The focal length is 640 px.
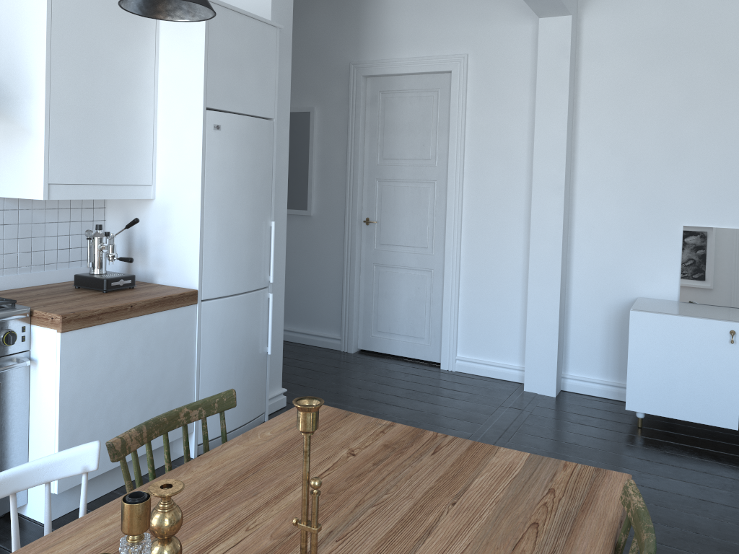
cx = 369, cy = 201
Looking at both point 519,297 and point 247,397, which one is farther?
point 519,297

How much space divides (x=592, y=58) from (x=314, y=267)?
2836 millimetres

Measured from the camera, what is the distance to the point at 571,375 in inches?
180

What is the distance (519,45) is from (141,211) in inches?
116

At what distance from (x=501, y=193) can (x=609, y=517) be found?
11.5 feet

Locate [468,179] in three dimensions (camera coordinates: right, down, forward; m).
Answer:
(0.76, -0.17, 4.93)

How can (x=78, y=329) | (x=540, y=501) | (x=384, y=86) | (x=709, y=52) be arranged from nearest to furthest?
(x=540, y=501)
(x=78, y=329)
(x=709, y=52)
(x=384, y=86)

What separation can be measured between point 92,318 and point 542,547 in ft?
6.82

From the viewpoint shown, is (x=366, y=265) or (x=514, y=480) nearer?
(x=514, y=480)

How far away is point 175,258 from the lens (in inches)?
131

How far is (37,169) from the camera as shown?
2839 millimetres

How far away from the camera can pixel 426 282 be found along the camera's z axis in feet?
16.9

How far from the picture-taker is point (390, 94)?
209 inches

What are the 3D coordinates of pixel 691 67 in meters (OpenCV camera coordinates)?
(2.13, -0.88, 4.20)

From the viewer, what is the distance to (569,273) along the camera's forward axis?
15.0 feet

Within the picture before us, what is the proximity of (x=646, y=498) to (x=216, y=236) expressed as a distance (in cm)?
247

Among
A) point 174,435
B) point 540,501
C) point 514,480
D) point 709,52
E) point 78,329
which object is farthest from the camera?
point 709,52

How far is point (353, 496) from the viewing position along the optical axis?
151cm

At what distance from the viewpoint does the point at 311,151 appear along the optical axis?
18.3ft

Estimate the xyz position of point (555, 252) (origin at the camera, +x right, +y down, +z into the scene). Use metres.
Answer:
(1.30, 0.35, 4.43)

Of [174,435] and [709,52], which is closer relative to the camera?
[174,435]

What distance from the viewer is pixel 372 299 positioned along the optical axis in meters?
5.40

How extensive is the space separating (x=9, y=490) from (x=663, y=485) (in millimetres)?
2982
